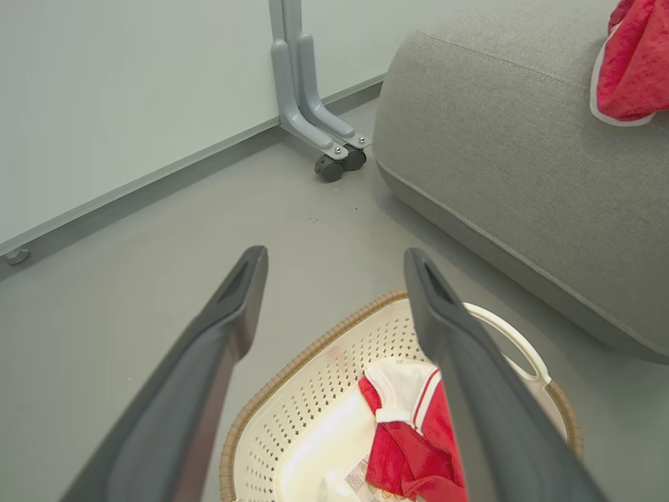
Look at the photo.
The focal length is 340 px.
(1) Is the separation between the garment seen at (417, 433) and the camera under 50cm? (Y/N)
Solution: Y.
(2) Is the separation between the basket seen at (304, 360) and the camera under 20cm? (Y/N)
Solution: N.
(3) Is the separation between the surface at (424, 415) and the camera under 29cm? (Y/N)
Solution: N.
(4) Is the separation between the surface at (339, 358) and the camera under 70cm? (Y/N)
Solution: Y.
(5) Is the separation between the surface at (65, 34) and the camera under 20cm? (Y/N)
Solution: N.
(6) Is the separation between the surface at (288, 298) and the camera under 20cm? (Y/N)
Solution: N.
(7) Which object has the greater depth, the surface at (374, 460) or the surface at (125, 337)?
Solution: The surface at (125, 337).
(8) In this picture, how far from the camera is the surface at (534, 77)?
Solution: 37.7cm.
